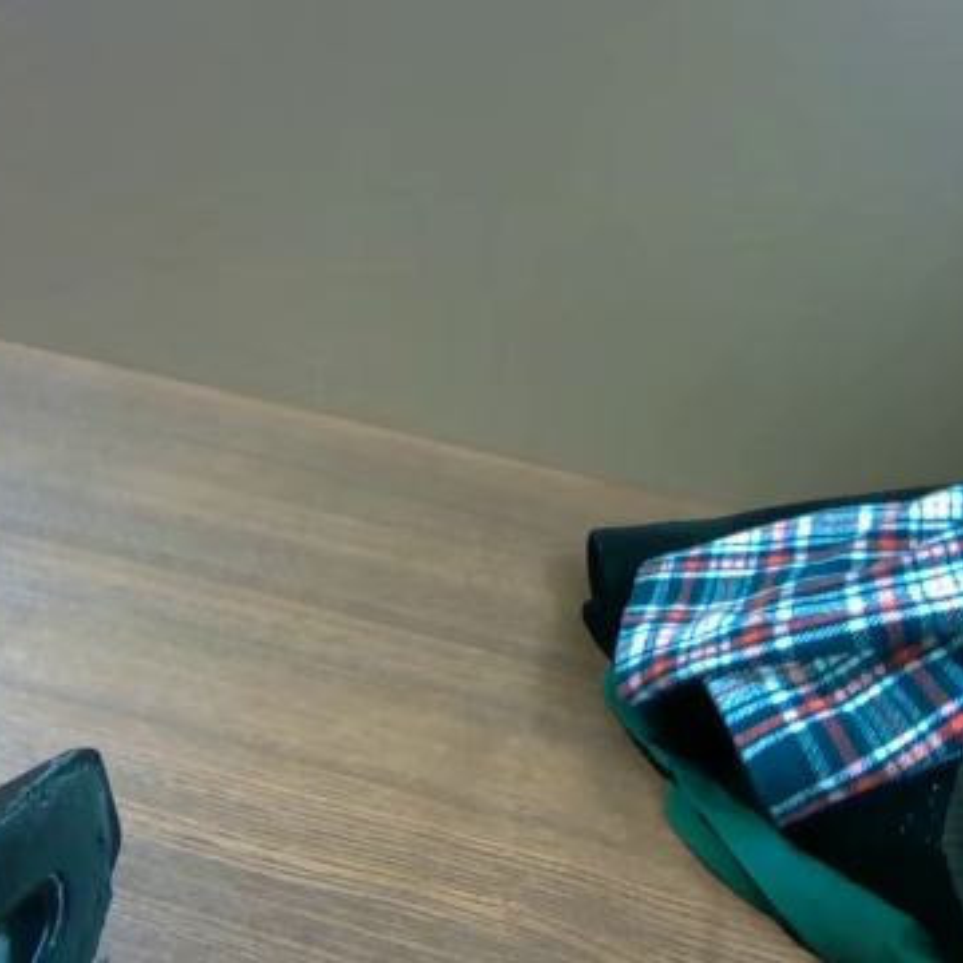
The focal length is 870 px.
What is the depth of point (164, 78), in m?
0.55
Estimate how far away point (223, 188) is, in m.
0.58
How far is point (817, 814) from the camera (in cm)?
31.0
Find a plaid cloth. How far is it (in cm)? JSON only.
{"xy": [886, 629], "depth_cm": 32.0}
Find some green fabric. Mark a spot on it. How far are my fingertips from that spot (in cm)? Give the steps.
Where the fingertips would meet: at (551, 797), depth ≈ 9.5 cm
Green fabric: at (795, 897), depth ≈ 30.4 cm
Ahead = object depth - fingertip depth = 30.4 - 9.5 = 20.9 cm
Right of the fingertips ≈ 8.6 cm
Down from the fingertips ≈ 11.3 cm
Straight-line distance = sqrt(ahead^2 + right^2 + down^2) = sqrt(20.9^2 + 8.6^2 + 11.3^2) = 25.3 cm
